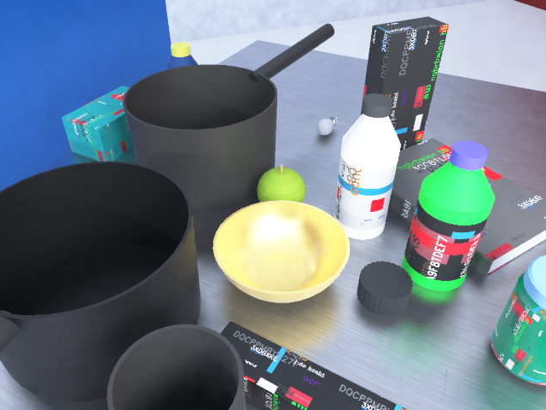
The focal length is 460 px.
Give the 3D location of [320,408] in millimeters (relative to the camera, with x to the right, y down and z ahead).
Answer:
(35, 152, 345)

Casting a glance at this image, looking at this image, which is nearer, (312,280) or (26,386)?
(26,386)

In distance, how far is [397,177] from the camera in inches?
23.86

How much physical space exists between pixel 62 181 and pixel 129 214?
7.7cm

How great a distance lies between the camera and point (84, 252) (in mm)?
522

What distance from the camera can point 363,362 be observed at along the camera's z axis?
41.8 cm

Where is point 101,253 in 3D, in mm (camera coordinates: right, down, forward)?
(-197, 55, 521)

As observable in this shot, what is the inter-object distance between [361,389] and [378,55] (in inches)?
16.28

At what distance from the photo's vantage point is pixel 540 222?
53.5 cm

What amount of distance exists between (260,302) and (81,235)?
0.216 meters

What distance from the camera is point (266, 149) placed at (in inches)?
23.42

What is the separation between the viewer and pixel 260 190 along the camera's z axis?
1.841 ft

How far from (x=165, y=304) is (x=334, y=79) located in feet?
2.198

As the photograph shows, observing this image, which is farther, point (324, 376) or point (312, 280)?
point (312, 280)

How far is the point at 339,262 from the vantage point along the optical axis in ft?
1.556

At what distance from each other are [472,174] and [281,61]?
0.355 meters

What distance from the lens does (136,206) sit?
1.632 feet

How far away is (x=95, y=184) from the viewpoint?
481mm

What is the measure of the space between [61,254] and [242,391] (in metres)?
0.320

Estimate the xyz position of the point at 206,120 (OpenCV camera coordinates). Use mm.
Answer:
(-105, -133, 727)
